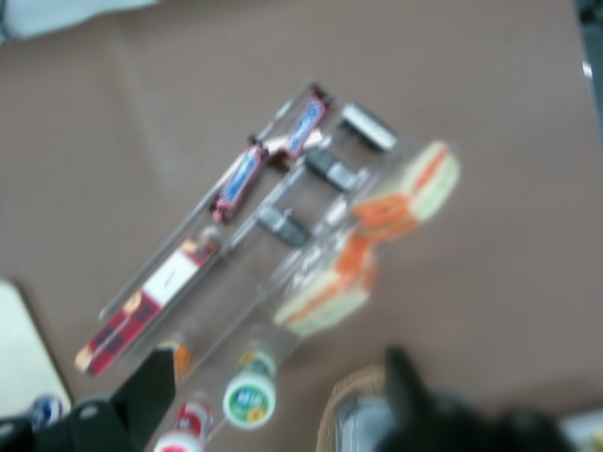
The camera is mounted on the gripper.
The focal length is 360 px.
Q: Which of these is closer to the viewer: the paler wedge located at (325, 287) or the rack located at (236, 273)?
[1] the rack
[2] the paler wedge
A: [2] the paler wedge
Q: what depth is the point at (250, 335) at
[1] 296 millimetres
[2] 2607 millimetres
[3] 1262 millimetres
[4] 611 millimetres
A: [4] 611 millimetres
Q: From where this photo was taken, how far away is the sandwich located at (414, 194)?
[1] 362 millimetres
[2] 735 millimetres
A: [1] 362 millimetres
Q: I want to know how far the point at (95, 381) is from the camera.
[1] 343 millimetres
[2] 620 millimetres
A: [2] 620 millimetres
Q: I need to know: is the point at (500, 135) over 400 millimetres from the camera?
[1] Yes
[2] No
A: [1] Yes
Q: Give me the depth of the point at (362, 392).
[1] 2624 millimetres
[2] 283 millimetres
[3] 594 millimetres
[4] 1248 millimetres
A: [3] 594 millimetres
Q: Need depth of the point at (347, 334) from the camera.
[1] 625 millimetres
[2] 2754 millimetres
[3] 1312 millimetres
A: [1] 625 millimetres
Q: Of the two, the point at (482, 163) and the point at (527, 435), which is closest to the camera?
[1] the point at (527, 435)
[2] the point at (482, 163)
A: [1] the point at (527, 435)
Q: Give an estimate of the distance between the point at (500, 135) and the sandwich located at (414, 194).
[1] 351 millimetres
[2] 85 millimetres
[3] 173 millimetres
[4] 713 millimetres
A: [1] 351 millimetres
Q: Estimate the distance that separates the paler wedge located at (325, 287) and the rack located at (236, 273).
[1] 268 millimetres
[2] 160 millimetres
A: [1] 268 millimetres
